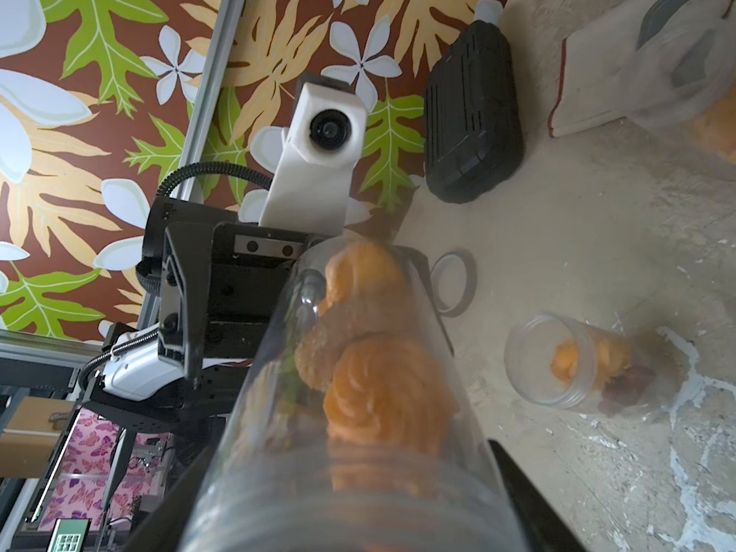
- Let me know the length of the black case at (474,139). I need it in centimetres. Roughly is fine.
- 25 cm
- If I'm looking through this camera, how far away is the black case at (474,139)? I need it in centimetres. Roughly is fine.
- 49 cm
